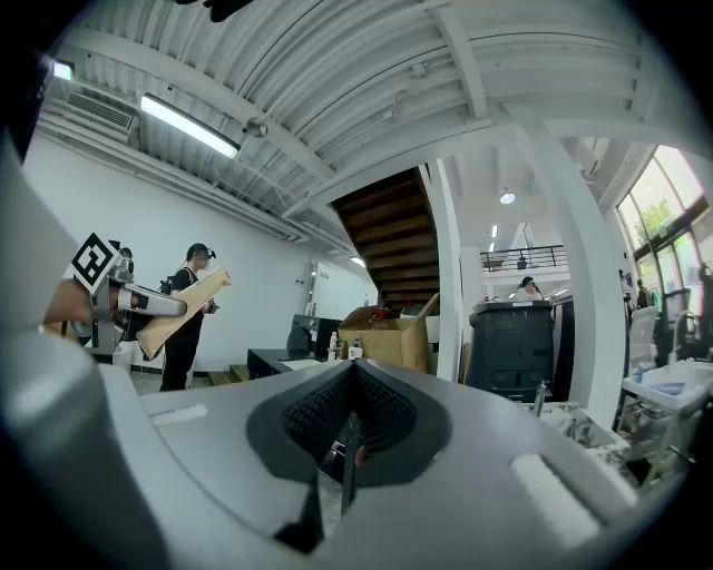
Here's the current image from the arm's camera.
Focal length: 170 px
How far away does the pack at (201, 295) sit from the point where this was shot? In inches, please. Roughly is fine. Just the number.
9
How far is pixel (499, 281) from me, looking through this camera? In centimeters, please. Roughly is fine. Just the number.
468
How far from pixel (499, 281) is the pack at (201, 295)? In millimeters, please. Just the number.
6729
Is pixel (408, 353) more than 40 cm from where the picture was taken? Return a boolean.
True
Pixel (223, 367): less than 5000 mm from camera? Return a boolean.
True
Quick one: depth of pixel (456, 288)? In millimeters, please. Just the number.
1121
